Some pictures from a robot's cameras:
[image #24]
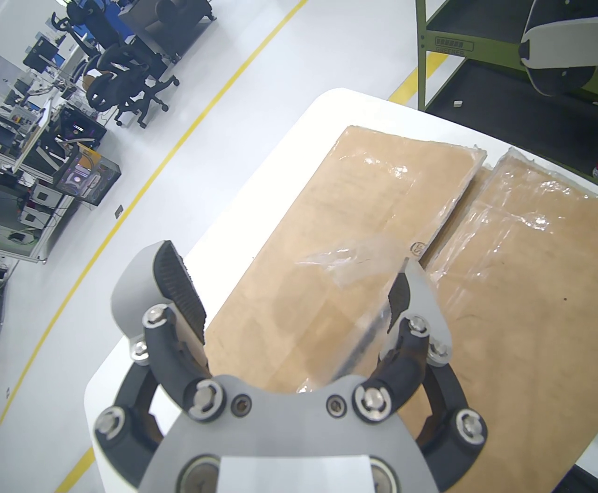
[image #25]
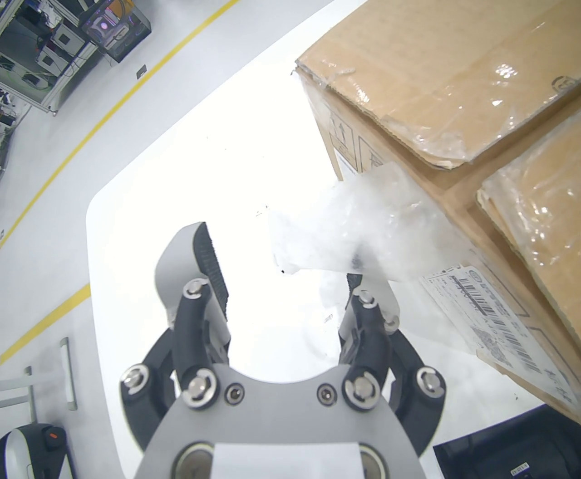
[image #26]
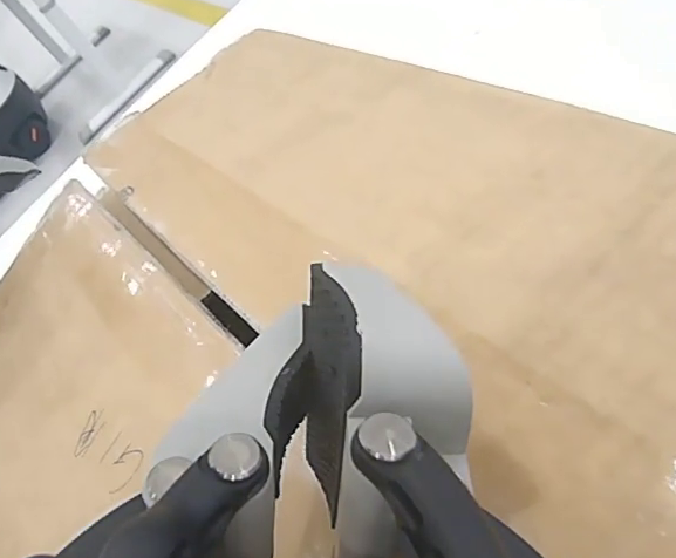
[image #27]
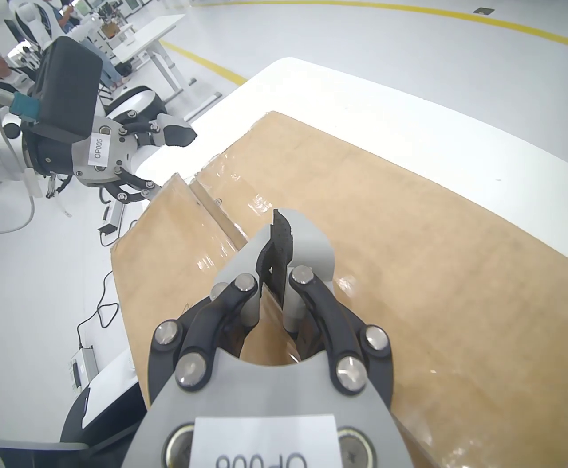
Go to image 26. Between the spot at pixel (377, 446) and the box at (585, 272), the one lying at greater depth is the box at (585, 272).
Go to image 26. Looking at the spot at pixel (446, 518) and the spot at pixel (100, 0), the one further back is the spot at pixel (100, 0).
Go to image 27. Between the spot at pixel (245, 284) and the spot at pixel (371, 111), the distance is 44.9 centimeters.
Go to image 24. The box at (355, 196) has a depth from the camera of 18.2 centimeters.
